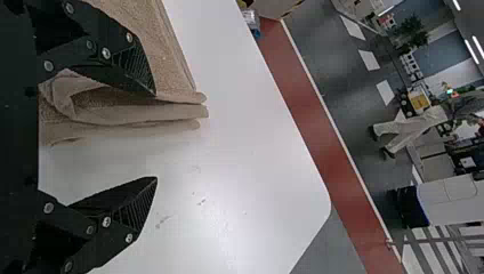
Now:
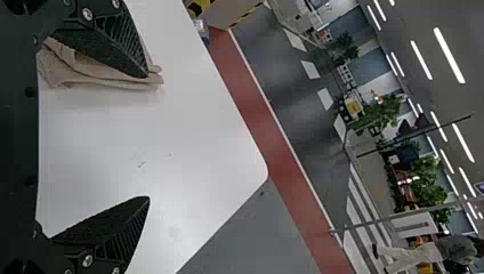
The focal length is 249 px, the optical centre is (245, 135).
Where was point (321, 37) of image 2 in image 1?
[382, 22]
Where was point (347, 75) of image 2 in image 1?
[412, 65]
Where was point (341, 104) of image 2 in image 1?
[404, 98]
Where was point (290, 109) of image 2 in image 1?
[345, 104]
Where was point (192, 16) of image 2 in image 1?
[243, 8]
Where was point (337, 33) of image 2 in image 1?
[402, 18]
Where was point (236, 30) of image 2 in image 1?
[289, 20]
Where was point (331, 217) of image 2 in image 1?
[389, 228]
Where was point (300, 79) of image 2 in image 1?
[357, 71]
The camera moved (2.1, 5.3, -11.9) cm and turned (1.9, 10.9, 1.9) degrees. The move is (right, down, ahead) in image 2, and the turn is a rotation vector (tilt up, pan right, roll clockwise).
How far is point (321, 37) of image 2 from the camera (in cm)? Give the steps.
In image 1: (382, 22)
Lens distortion: small
Without the rotation = (382, 22) rotated by (-1.9, -10.9, -1.9) degrees = (321, 37)
Disparity in x = 321 - 321 = 0 px, too small to triangulate
Depth ~ 1168.5 cm
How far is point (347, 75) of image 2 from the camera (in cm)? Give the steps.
In image 1: (412, 65)
Lens distortion: small
Without the rotation = (412, 65) rotated by (-1.9, -10.9, -1.9) degrees = (347, 76)
Disparity in y = 76 - 75 = 1 px, too small to triangulate
Depth ~ 1169.4 cm
